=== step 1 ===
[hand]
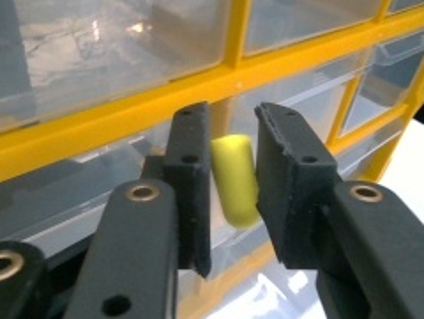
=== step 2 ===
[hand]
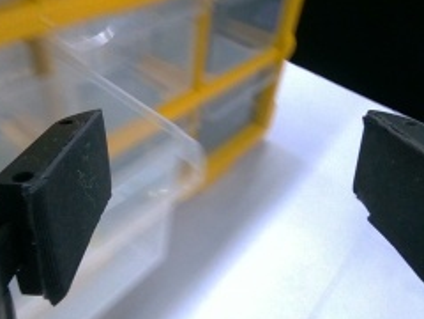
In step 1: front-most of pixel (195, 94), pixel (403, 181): Pixel (195, 94)
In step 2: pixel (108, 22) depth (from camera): 20 centimetres
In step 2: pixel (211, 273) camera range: 32 centimetres
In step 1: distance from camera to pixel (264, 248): 34 centimetres
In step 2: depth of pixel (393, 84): 104 centimetres
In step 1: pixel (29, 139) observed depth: 12 centimetres
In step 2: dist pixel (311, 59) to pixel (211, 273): 96 centimetres
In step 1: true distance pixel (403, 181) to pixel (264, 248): 23 centimetres
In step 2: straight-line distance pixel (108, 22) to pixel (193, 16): 6 centimetres
